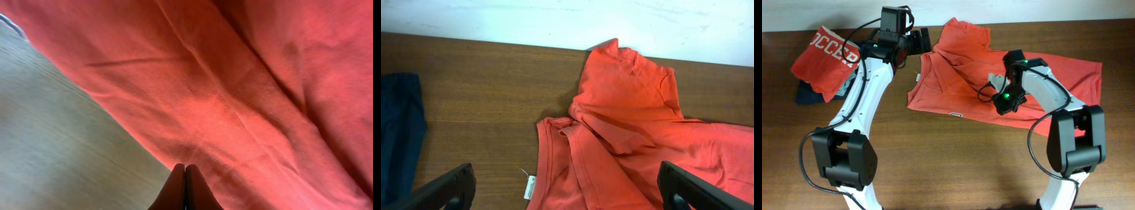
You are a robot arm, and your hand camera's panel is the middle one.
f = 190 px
For a straight-on approach to the white tag at pixel 529,187, what lateral and vertical repositioning does the gripper need first?
=> Roughly 5.6 centimeters to the left and 15.5 centimeters down.
Ignoring left-right and up-down, how far ahead of the fingers along the tool axis is the collar at pixel 629,58?
=> Close to 29.9 centimeters.
How far do I need to slide sideways to line up with the collar at pixel 629,58?
=> 11.7 centimeters to the right, roughly.
Report the distance the white tag at pixel 529,187 lies ahead of the fingertips along the gripper's heading.
=> The white tag at pixel 529,187: 12.1 centimeters.
